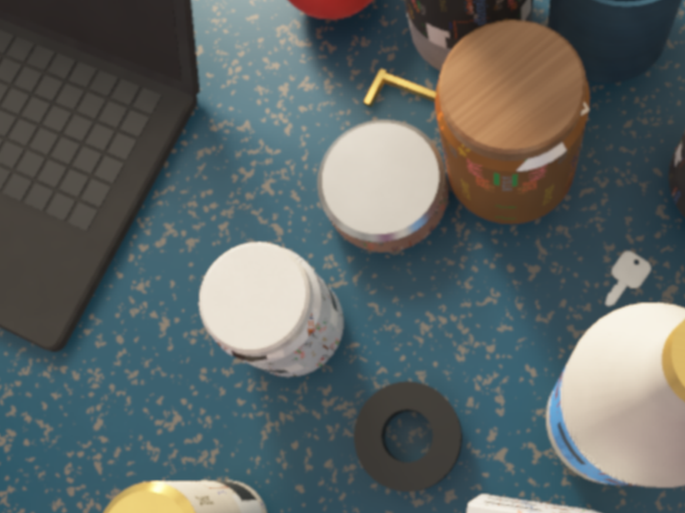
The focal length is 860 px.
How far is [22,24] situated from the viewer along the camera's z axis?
664 millimetres

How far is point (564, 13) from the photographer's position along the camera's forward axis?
0.532 meters

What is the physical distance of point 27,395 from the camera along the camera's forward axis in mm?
604

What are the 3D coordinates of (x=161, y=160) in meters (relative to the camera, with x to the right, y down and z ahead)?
(-0.128, -0.069, 0.622)

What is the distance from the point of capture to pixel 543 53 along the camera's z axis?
1.509 ft

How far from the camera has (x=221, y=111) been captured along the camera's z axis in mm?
632

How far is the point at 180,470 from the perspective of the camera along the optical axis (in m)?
0.572

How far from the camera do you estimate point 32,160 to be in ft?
2.083

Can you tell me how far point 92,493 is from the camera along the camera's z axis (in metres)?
0.579

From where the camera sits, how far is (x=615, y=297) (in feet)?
1.786
